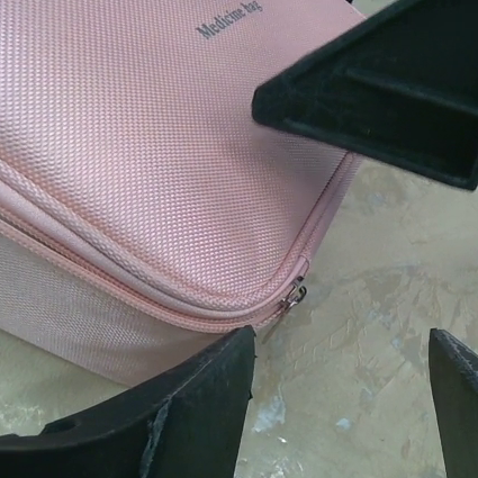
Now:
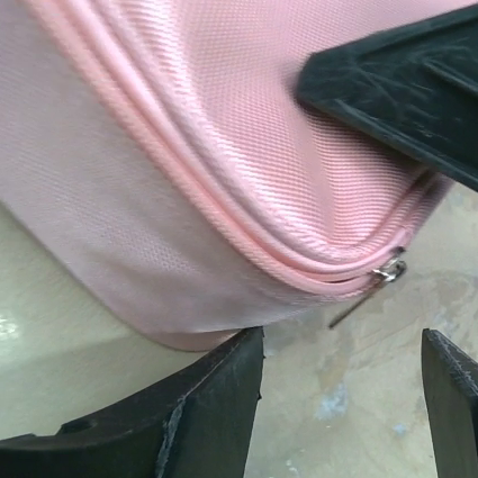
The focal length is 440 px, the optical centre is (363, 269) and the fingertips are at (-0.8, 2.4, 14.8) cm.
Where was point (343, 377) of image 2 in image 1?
[278, 389]
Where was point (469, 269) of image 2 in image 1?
[401, 260]
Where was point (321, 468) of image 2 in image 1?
[267, 472]
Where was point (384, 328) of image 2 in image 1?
[314, 337]
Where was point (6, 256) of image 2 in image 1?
out of view
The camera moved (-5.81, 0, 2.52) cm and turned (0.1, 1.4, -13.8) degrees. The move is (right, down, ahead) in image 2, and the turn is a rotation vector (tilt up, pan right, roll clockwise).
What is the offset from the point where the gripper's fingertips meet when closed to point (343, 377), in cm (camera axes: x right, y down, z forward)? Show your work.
Match in image 1: (278, 389)
Lens distortion: small
Corrected for the turn = (278, 389) rotated by (-0.1, -1.4, 13.8) degrees = (240, 365)
Shift in x = 240 − 343 = -103 px
Pixels from centre = 240 − 363 = -123 px
Depth = (focal length × move right − pixels from centre × move ahead) / shift = (440 × (-5.81) − (-123) × 2.52) / (-103) = (-2556.4 − (-309.96)) / (-103) = -2246.44 / (-103) = 21.8 cm
Right of the camera = (x − centre x) × depth / focal length = (343 − 363) × 21.8 / 440 = -1.0 cm
Down from the camera = (y − centre y) × depth / focal length = (377 − 269) × 21.8 / 440 = 5.4 cm
Offset = (right, down, depth) − fingertips = (-1.0, 5.4, 21.8) − (-0.8, 2.4, 14.8) = (-0.2, 3.0, 7.0) cm
Is that point where the fingertips would close? no
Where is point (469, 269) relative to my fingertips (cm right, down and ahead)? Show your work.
Match in image 1: (401, 260)
Lens distortion: small
Corrected for the turn = (401, 260) rotated by (-0.1, -1.4, 13.8) degrees = (391, 269)
Shift in x = 391 − 469 = -78 px
Pixels from centre = 391 − 363 = 28 px
Depth = (focal length × move right − pixels from centre × move ahead) / shift = (440 × (-5.81) − 28 × 2.52) / (-78) = (-2556.4 − 70.56) / (-78) = -2626.96 / (-78) = 33.7 cm
Right of the camera = (x − centre x) × depth / focal length = (469 − 363) × 33.7 / 440 = 8.1 cm
Down from the camera = (y − centre y) × depth / focal length = (269 − 269) × 33.7 / 440 = 0.0 cm
Offset = (right, down, depth) − fingertips = (8.1, 0.0, 33.7) − (-0.8, 2.4, 14.8) = (8.9, -2.4, 18.9) cm
Is that point where the fingertips would close? no
